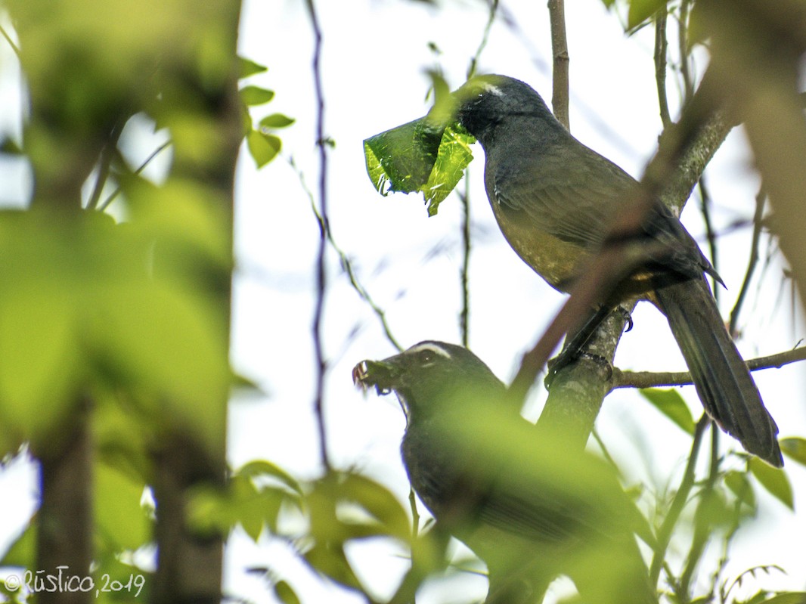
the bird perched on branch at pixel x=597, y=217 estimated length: 229 mm
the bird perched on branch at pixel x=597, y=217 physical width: 63 mm
